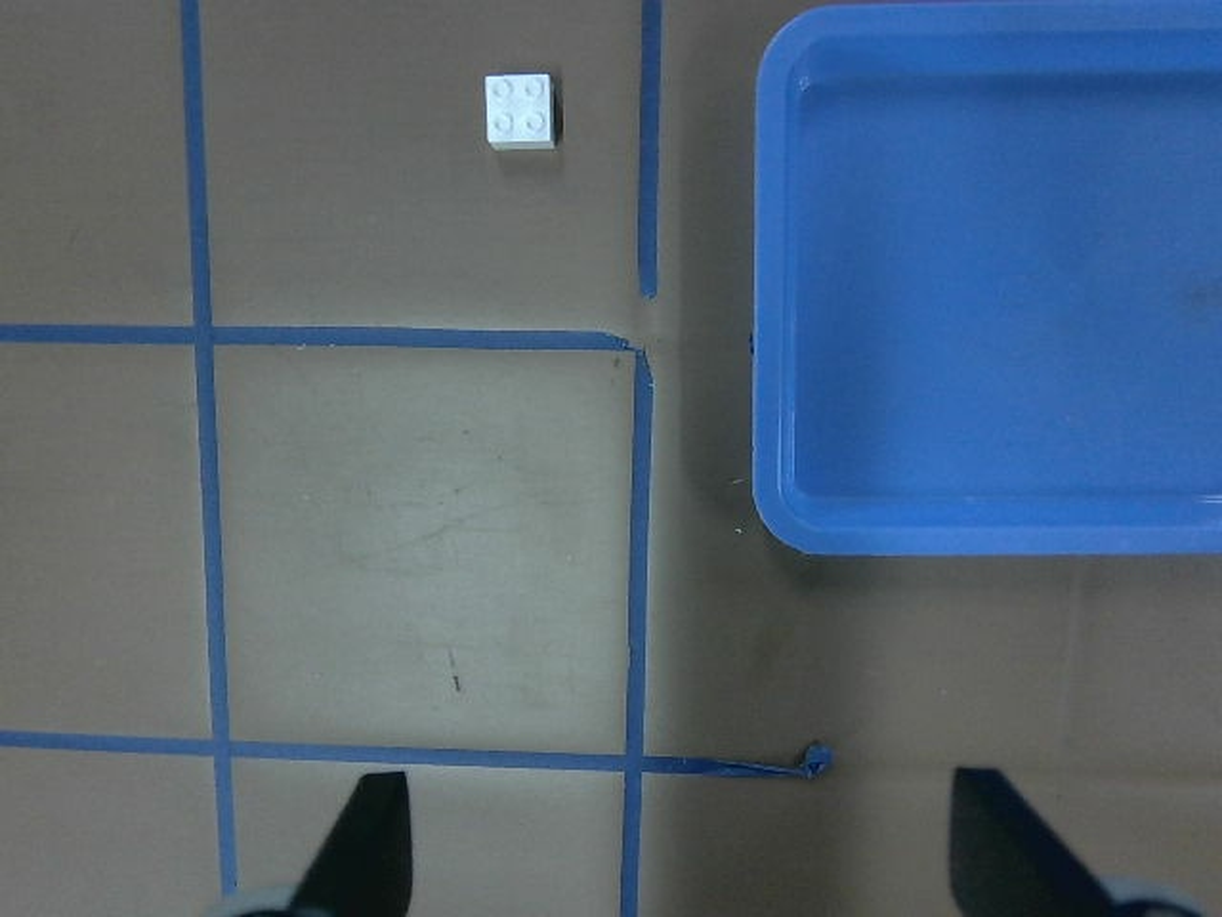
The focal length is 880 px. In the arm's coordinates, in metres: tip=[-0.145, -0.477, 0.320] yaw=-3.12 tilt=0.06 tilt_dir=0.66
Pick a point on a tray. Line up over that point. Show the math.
Tray: pixel (993, 287)
Spot straight below the gripper: (665, 484)
Offset right in the image: about 0.170 m
Offset up in the image: about 0.103 m
Image right, in the arm's axes = (cos(yaw), sin(yaw)) = (cos(-3.12), sin(-3.12)) = (-1.000, -0.022)
Image up, in the arm's axes = (-sin(yaw), cos(yaw)) = (0.022, -1.000)
Move = offset right * image right + offset up * image up = 0.170 * (-1.000, -0.022) + 0.103 * (0.022, -1.000) = (-0.168, -0.107) m
New position = tip + move = (-0.145, -0.477) + (-0.168, -0.107) = (-0.313, -0.584) m
Length of the move = sqrt((-0.168)^2 + (-0.107)^2) = 0.199 m
Lined up before the move (within 0.02 m)? 0.199 >= 0.02, so no
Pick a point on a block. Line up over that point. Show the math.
Block: pixel (520, 111)
Spot straight below the gripper: (665, 484)
Offset right in the image: about -0.074 m
Offset up in the image: about 0.194 m
Image right, in the arm's axes = (cos(yaw), sin(yaw)) = (cos(-3.12), sin(-3.12)) = (-1.000, -0.022)
Image up, in the arm's axes = (-sin(yaw), cos(yaw)) = (0.022, -1.000)
Move = offset right * image right + offset up * image up = -0.074 * (-1.000, -0.022) + 0.194 * (0.022, -1.000) = (0.078, -0.192) m
New position = tip + move = (-0.145, -0.477) + (0.078, -0.192) = (-0.067, -0.669) m
Length of the move = sqrt(0.078^2 + (-0.192)^2) = 0.207 m
Lined up before the move (within 0.02 m)? 0.207 >= 0.02, so no
